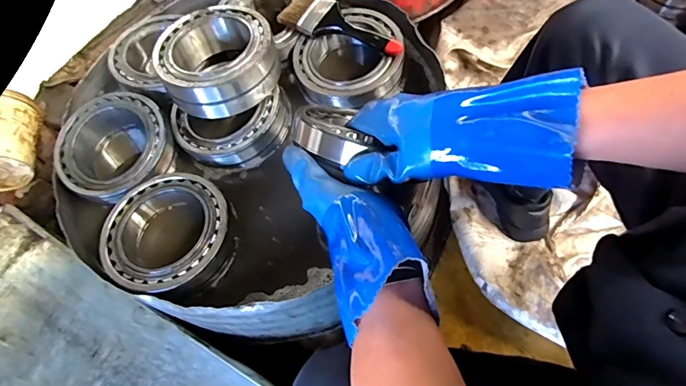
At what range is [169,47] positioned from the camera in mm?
598

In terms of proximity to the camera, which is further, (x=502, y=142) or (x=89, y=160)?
(x=89, y=160)

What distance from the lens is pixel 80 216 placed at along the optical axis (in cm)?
60.9

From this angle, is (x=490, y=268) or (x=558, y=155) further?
(x=490, y=268)

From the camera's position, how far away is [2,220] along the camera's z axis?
75.0 cm

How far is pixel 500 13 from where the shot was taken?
0.880 meters

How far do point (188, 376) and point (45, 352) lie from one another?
0.255 m

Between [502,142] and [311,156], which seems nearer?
[502,142]

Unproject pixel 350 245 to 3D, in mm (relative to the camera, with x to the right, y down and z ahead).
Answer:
(7, 44, 365)

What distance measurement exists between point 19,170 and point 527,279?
1.056 meters

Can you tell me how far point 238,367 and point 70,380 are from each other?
0.321 meters

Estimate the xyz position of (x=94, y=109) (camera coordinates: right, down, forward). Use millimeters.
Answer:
(-358, -119, 630)

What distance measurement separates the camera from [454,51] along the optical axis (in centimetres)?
93.5

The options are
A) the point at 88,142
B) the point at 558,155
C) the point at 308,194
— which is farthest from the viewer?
the point at 88,142

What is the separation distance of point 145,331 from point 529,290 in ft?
2.174

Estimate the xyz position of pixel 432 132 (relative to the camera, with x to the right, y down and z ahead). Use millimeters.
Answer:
(76, -51, 370)

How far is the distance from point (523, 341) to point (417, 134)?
1.896 ft

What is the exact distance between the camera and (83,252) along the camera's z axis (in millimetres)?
579

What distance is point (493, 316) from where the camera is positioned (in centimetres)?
81.1

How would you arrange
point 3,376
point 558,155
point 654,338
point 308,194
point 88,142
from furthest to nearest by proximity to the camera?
point 3,376 → point 88,142 → point 308,194 → point 558,155 → point 654,338

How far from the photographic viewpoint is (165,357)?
28.26 inches

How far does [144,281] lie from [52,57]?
3.314ft

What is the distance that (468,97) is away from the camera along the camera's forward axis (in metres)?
0.359
